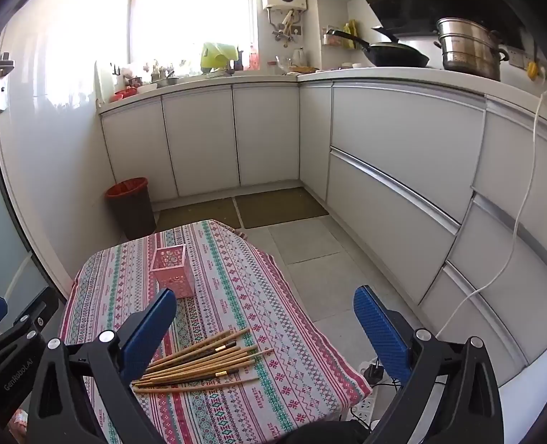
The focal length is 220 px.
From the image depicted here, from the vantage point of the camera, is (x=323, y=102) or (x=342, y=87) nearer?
(x=342, y=87)

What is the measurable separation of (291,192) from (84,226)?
1248mm

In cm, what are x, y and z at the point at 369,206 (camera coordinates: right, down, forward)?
(37.8, -6.2, 81.4)

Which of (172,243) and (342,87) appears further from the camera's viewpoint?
(342,87)

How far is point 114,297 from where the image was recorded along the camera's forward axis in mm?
439

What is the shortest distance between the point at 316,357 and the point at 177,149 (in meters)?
1.232

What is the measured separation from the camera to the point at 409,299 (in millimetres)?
673

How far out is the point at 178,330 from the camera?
383 mm

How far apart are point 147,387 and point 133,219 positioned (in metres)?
0.958

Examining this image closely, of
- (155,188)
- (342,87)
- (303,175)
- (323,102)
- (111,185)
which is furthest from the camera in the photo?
(303,175)

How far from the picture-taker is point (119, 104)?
87.5cm

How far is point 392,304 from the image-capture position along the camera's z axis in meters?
0.705

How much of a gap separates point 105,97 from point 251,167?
1065 millimetres

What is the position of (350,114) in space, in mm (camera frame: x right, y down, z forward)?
(315, -440, 787)

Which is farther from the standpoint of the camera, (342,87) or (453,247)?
(342,87)

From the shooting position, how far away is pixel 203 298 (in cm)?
46.0

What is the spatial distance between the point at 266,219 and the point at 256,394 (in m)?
0.995

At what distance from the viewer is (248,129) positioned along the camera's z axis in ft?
3.993

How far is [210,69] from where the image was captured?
1407 millimetres

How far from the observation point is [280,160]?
1.383 metres

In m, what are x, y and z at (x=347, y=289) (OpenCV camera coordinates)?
(0.287, 0.258, 0.791)

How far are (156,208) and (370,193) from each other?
1.255m

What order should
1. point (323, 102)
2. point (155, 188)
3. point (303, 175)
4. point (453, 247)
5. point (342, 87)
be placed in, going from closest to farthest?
point (453, 247)
point (342, 87)
point (323, 102)
point (155, 188)
point (303, 175)
